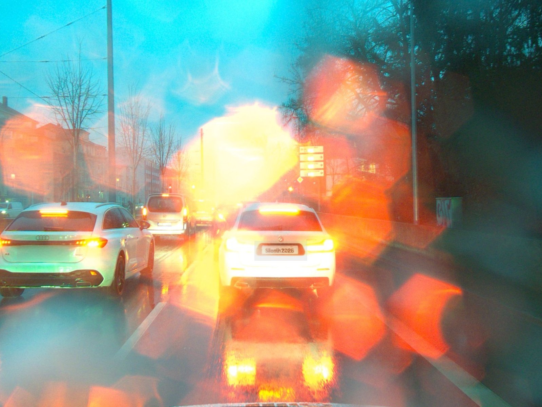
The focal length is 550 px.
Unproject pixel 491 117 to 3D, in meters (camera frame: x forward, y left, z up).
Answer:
(12.03, -4.80, 1.78)

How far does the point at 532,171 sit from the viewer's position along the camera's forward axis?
11174 millimetres

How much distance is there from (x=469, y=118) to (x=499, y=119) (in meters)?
0.69

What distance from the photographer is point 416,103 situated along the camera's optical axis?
17.5m

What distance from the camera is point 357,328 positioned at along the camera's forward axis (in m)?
7.60

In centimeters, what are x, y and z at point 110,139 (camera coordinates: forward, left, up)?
(2364, 697, 263)

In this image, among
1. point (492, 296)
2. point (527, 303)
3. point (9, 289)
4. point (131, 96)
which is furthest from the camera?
point (131, 96)

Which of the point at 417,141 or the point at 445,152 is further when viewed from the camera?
the point at 417,141

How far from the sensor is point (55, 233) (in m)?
7.56

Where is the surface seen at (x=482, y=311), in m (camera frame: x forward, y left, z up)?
(11.19, -4.28, -2.09)

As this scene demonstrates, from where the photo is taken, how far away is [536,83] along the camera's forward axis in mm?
12257

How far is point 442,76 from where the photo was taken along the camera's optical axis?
53.8ft

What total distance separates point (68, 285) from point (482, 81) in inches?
367

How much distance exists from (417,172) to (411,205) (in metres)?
3.58

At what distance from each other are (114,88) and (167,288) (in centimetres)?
911

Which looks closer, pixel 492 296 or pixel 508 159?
pixel 492 296

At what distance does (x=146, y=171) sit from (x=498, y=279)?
13531 mm

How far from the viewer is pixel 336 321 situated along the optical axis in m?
7.73

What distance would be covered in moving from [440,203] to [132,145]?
1778cm

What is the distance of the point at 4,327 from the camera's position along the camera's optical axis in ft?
24.3

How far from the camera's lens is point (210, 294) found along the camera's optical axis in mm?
7749

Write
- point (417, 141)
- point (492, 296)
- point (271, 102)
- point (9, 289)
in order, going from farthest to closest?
1. point (271, 102)
2. point (417, 141)
3. point (492, 296)
4. point (9, 289)

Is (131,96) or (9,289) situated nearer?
(9,289)
